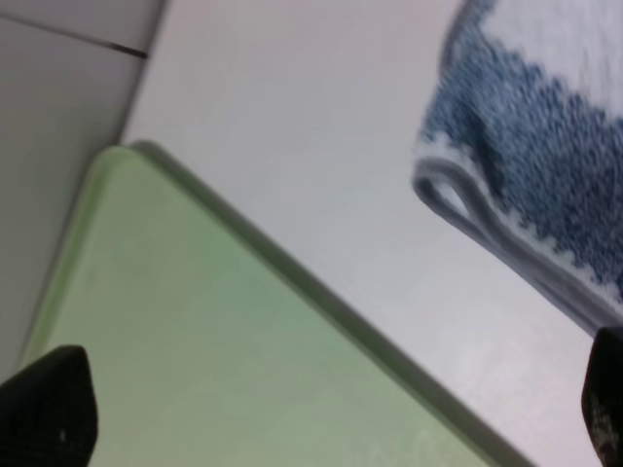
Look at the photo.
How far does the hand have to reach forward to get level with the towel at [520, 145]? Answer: Roughly 9.4 cm.
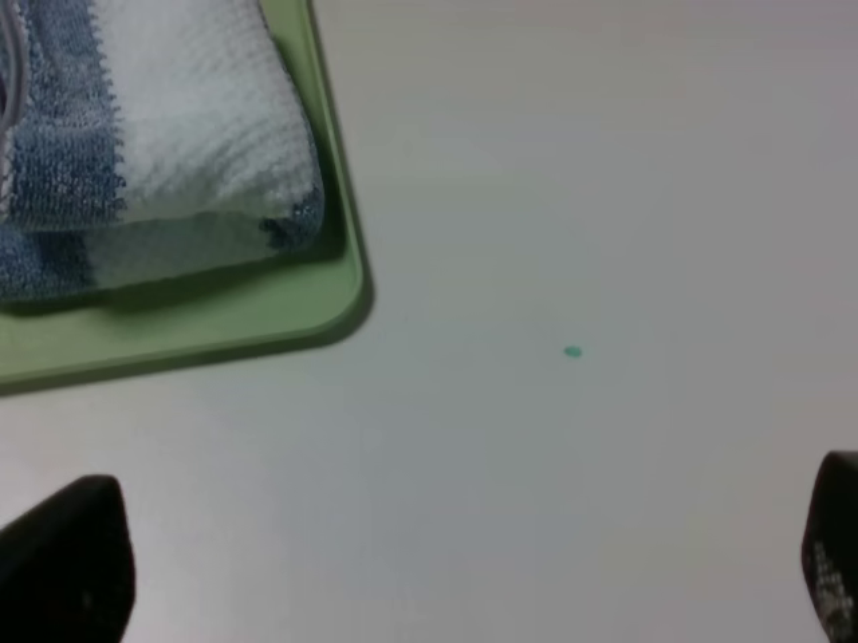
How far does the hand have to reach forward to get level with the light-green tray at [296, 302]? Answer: Roughly 26.7 cm.
